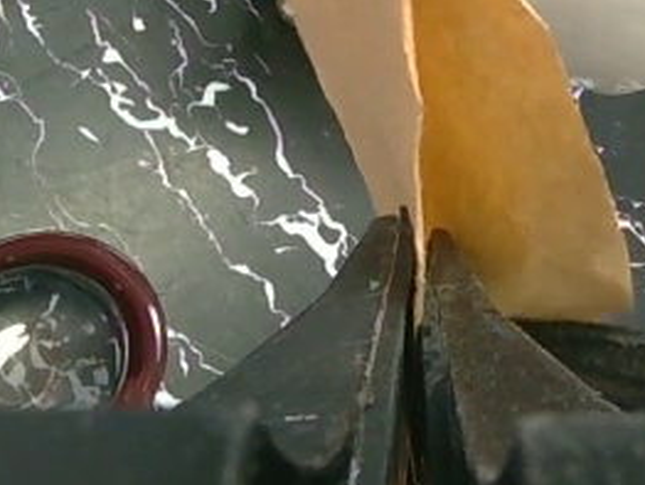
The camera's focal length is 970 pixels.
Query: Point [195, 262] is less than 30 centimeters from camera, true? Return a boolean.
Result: False
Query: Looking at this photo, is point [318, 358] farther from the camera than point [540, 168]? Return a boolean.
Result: False
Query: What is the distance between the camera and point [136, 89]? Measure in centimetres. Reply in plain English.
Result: The z-distance from the camera to point [136, 89] is 46.2 centimeters.
